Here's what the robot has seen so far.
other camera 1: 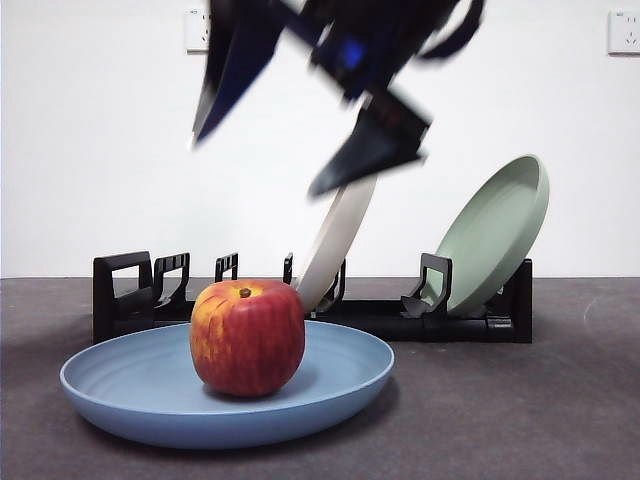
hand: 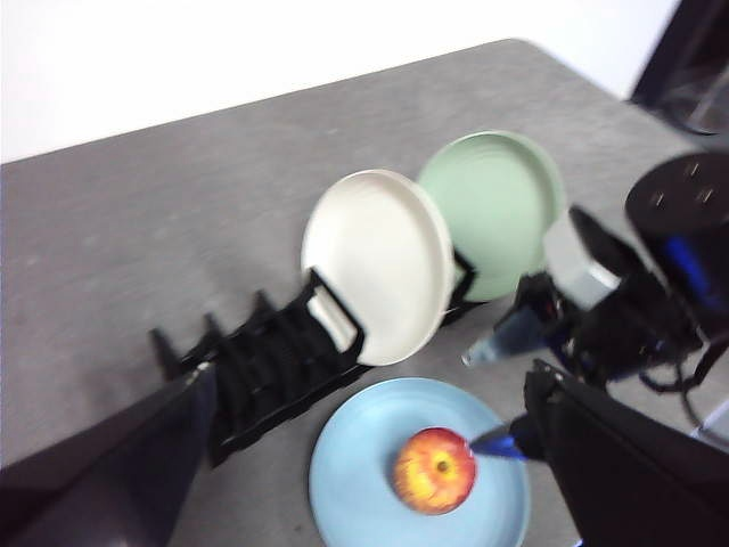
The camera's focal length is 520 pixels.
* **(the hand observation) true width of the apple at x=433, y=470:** 0.07m.
